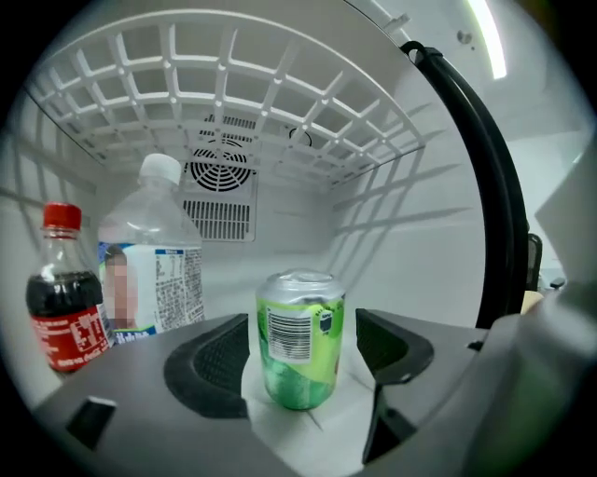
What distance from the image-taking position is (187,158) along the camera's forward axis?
12.7 cm

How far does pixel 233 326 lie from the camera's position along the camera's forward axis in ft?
0.269

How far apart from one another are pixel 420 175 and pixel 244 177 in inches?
8.01

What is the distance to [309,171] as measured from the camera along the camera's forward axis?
7.20 inches

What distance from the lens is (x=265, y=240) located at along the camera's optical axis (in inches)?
7.63

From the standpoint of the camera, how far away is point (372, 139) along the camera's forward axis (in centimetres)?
15.2

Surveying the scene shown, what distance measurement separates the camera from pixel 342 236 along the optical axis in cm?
20.5

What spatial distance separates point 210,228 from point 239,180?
0.239 feet

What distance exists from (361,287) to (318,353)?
120 millimetres

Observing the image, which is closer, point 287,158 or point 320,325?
point 320,325

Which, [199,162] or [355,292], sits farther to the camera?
[355,292]

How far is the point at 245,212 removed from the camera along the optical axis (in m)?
0.181

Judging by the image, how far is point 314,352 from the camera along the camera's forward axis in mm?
72

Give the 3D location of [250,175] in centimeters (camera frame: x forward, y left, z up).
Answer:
(17.5, 6.7, 8.7)

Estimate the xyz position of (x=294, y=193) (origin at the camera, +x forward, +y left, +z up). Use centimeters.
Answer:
(21.8, 0.9, 7.5)

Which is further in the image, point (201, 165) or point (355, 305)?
point (355, 305)

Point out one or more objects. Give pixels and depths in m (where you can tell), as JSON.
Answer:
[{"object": "green drink can", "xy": [299, 338], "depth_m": 0.072}, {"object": "open fridge", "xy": [307, 233], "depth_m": 0.223}, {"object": "cola bottle", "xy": [64, 291]}, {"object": "white wire shelf", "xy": [215, 102]}, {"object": "clear water bottle", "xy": [150, 257]}]

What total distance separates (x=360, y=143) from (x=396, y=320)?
216 mm
